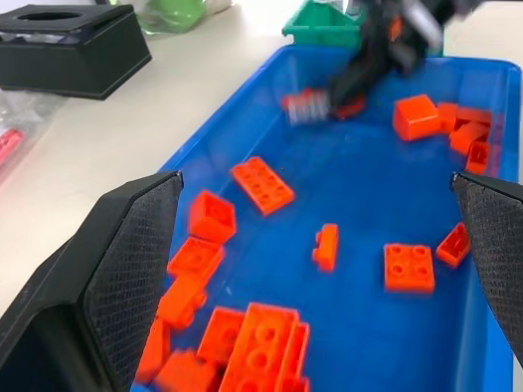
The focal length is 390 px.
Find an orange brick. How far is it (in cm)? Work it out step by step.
Pixel: (408, 263)
Edge pixels: (385, 268), (432, 268)
Apparent size = 432 − 385 = 47 px
Physical size ≈ 2.8 cm
Depth = focal length × physical size ÷ apparent size = 390 × 2.8 ÷ 47 = 23.2 cm
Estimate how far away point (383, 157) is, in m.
0.340
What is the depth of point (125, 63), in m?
0.575
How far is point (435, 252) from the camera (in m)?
0.257
